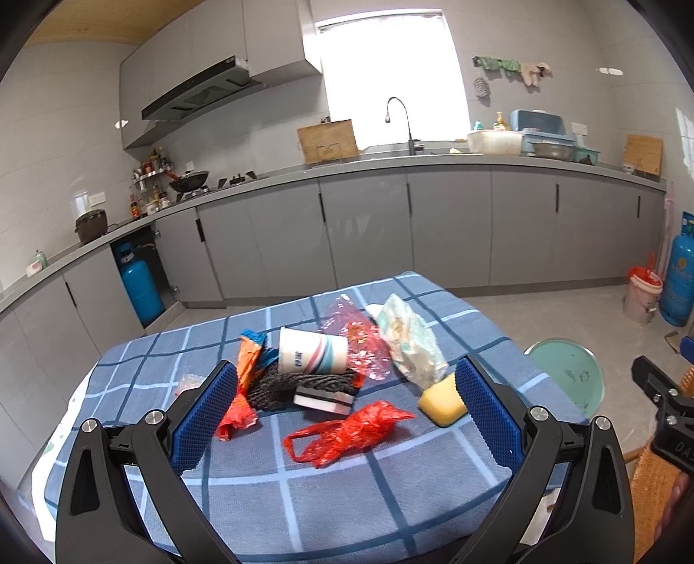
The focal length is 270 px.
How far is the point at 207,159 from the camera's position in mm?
1841

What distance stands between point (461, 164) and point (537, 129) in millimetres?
789

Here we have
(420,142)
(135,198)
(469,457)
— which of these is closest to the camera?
(469,457)

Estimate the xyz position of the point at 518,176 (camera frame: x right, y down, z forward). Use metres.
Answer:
(0.858, -0.533, 1.041)

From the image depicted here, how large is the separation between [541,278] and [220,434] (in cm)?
163.4

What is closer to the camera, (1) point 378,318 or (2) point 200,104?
(1) point 378,318

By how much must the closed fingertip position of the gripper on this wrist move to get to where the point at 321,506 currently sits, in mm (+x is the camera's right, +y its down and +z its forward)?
(-24, 196, 77)

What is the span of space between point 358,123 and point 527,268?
140.5 centimetres

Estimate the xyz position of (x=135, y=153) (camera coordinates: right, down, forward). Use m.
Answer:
(-1.913, -1.208, 1.680)

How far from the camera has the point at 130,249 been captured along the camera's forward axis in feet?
4.834

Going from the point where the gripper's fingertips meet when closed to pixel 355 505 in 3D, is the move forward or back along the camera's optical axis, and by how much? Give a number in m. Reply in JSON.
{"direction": "forward", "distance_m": 0.075}

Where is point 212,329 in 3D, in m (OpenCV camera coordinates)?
(-0.306, 0.105, 0.565)

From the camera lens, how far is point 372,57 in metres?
1.337

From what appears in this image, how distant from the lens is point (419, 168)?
3.736ft

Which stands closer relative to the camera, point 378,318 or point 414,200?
point 378,318

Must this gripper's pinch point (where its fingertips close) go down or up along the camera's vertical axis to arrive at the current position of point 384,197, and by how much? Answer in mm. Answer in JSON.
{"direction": "up", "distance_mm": 456}

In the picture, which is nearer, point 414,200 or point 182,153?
point 414,200

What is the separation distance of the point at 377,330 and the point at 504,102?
1894 millimetres

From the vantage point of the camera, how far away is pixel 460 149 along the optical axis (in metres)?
1.425

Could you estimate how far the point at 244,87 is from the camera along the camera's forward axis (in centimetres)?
148.2

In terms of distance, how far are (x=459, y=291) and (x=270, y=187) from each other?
3.821 feet

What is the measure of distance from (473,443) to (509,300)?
1314 millimetres

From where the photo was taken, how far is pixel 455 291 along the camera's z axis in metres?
1.395

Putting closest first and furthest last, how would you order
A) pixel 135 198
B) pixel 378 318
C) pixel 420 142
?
pixel 378 318 → pixel 420 142 → pixel 135 198

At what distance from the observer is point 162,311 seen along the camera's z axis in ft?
5.610

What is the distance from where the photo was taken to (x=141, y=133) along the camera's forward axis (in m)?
1.453

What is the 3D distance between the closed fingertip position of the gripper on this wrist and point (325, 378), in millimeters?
202
